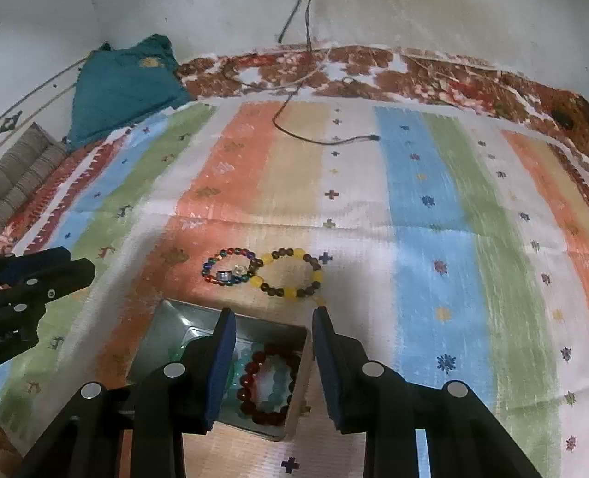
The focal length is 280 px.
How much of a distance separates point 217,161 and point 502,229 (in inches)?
19.24

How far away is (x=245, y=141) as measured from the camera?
1.728 ft

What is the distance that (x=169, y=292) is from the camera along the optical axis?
0.312m

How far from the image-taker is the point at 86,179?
52.0 centimetres

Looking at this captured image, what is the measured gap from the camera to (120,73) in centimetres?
72.0

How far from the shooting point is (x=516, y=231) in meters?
0.337

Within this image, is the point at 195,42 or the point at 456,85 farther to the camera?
the point at 195,42

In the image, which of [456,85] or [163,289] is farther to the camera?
[456,85]

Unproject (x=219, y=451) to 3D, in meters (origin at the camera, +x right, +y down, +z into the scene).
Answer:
(-0.065, 0.191, 0.196)

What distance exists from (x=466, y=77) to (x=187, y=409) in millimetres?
1001

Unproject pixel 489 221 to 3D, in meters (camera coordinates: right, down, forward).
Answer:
(0.291, -0.028, 0.351)

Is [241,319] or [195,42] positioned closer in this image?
[241,319]

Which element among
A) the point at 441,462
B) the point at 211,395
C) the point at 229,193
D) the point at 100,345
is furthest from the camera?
the point at 229,193

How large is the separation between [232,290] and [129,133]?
0.583 meters

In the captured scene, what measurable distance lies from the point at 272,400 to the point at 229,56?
1.057m

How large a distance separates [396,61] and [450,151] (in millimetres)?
460

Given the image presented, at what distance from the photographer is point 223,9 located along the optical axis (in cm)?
75.4

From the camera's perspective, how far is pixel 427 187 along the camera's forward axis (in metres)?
0.404

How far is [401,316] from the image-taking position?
0.277 m

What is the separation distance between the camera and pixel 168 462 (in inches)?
1.58

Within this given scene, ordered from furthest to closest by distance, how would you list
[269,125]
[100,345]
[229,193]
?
[269,125] → [229,193] → [100,345]

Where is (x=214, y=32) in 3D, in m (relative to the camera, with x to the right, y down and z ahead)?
(-0.286, -0.785, 0.831)

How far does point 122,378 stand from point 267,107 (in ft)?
2.017
